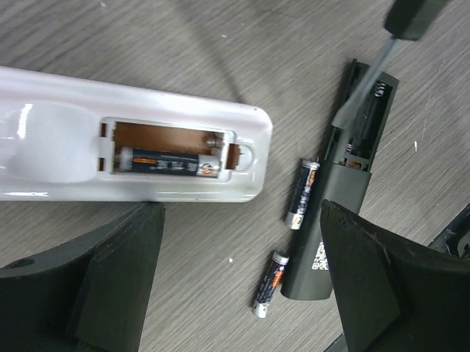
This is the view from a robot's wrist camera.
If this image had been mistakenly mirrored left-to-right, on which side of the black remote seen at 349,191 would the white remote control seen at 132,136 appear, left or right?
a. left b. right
b. right

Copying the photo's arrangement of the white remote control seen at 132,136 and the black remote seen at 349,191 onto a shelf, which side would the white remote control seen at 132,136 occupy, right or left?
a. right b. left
b. left

